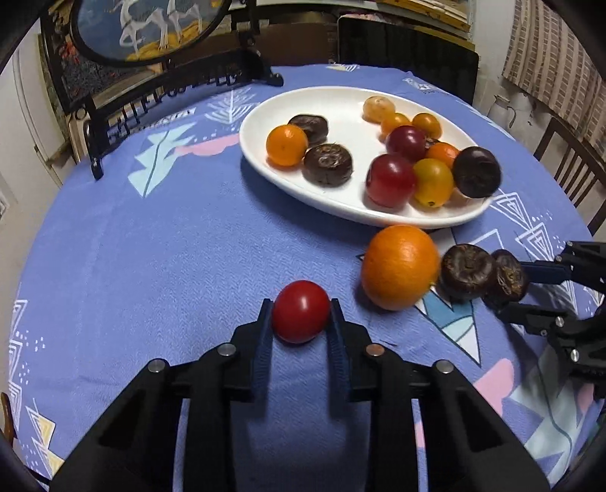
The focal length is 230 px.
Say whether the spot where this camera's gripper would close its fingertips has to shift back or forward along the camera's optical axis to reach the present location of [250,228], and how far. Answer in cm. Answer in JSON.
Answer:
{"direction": "forward", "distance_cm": 3.6}

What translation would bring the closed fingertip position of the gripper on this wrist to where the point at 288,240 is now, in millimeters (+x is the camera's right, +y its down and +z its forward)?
(-7, -40, 28)

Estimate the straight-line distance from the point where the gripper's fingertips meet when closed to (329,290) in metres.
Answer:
0.02

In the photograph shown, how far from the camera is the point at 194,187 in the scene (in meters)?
0.20

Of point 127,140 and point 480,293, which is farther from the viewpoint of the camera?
point 127,140

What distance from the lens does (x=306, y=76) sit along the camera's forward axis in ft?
1.37

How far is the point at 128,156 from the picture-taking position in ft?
0.85

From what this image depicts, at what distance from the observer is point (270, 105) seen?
0.23m

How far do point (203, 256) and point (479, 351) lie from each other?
0.20 meters

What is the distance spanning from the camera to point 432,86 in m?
0.41

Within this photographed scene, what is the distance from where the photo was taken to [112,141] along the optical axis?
280mm

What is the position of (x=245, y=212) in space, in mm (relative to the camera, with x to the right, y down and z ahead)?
(-42, -28, 175)

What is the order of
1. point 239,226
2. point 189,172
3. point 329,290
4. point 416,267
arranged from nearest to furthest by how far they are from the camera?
point 416,267 → point 329,290 → point 239,226 → point 189,172

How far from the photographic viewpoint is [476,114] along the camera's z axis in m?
0.32

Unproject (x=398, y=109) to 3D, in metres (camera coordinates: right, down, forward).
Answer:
(0.134, -0.190, 0.255)

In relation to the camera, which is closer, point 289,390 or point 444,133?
point 289,390

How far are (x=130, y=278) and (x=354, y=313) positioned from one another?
0.536 feet

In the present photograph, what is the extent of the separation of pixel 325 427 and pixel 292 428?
0.053 ft

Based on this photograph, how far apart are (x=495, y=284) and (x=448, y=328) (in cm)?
4.8

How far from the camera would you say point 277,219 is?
17.0cm

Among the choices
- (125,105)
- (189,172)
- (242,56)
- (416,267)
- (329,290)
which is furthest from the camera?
(242,56)

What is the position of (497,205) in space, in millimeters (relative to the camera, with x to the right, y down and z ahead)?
(210, -46, 178)

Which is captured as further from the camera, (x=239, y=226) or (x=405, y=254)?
(x=239, y=226)

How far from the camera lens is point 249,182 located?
19.5 cm

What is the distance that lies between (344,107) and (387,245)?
24.7cm

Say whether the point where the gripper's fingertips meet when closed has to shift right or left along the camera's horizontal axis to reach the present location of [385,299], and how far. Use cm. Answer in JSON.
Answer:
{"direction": "right", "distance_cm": 4.2}

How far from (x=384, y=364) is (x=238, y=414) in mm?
81
